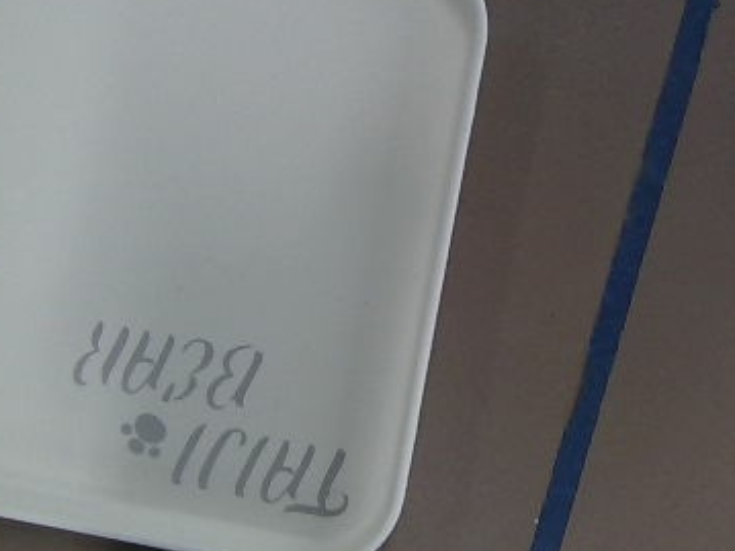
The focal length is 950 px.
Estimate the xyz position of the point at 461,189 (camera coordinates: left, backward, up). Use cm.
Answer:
(-3.3, -32.9, 3.0)

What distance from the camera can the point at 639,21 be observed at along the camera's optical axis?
1.057 ft

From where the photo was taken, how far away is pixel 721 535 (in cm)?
32.2

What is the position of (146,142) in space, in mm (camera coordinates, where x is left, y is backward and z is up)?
(77, -341, 47)

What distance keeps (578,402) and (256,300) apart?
119 millimetres

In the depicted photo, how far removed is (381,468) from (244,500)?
1.99 inches

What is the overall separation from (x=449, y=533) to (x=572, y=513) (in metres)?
0.044

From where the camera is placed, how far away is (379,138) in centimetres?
33.1

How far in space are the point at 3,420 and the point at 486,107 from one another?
0.205 meters

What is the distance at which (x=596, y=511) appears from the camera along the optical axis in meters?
0.326

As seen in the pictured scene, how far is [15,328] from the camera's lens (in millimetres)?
347

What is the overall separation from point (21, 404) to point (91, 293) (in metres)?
0.047

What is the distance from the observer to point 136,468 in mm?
343

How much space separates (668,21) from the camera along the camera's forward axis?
32.1 cm

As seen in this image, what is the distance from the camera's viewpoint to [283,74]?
33.5 cm

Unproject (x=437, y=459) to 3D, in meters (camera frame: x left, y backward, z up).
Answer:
(-0.025, -0.332, -0.065)

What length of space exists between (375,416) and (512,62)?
0.132 meters

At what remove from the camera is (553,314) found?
32.7cm
